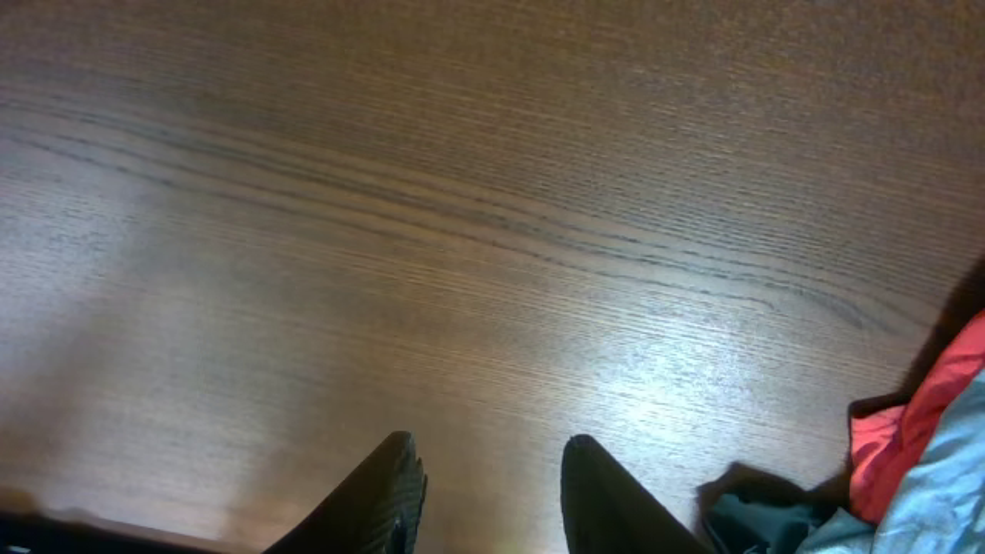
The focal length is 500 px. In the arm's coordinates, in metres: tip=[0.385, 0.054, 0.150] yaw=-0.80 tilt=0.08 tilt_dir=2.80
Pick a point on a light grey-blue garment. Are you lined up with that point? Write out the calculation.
Light grey-blue garment: pixel (934, 516)
Where the gripper would land: (515, 199)
Error right in the picture ≈ 0.227 m
Error up in the picture ≈ -0.157 m
Picture right, in the arm's axes = (cos(yaw), sin(yaw)) = (cos(-0.80), sin(-0.80)) = (0.697, -0.717)
Picture up, in the arm's axes = (-sin(yaw), cos(yaw)) = (0.717, 0.697)
Move = error right × picture right + error up × picture up = 0.227 × (0.697, -0.717) + (-0.157) × (0.717, 0.697) = (0.046, -0.272) m
Goal = tip + move = (0.385, 0.054) + (0.046, -0.272) = (0.431, -0.218) m
Distance to move = √(0.046² + (-0.272)²) = 0.276 m
Lined up (within 0.02 m)? 0.276 ≥ 0.02, so no
